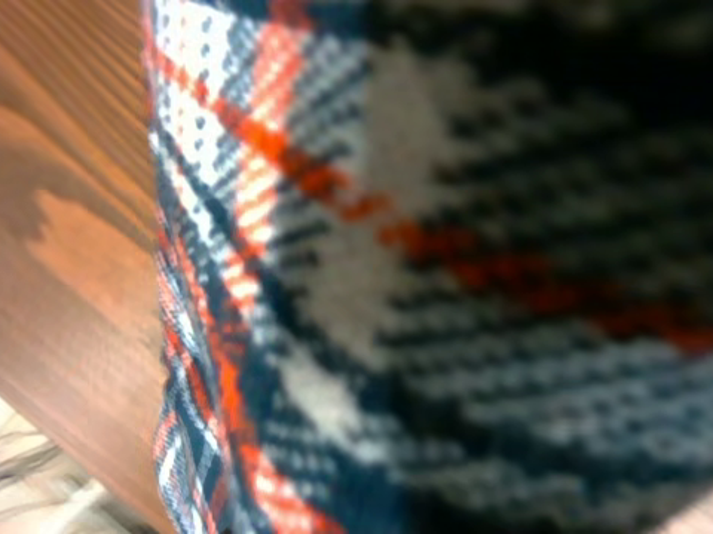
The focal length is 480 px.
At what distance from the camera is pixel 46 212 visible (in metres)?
0.249

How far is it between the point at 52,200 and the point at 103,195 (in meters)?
0.036

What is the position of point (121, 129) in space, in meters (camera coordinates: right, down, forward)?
(-0.101, -0.059, 0.210)

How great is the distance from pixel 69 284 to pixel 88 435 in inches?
4.45

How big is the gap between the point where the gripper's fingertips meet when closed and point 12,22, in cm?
23.7

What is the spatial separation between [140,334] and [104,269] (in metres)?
0.038

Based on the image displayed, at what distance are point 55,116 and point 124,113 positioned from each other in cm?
4.2

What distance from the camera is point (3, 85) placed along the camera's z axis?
22.7cm

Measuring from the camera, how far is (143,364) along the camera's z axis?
0.867ft

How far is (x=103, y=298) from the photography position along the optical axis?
0.257 metres

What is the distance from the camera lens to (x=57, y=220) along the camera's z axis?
248 millimetres

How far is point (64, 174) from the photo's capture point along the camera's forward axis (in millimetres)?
234

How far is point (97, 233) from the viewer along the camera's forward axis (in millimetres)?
240

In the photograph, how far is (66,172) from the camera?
23.3 centimetres

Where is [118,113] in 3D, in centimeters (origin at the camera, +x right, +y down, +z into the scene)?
(-10.1, -6.5, 20.8)

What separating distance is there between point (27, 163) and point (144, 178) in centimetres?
7.4

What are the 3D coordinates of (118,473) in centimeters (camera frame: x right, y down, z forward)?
(-15.6, 13.6, 31.8)

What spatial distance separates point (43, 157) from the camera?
0.771 feet
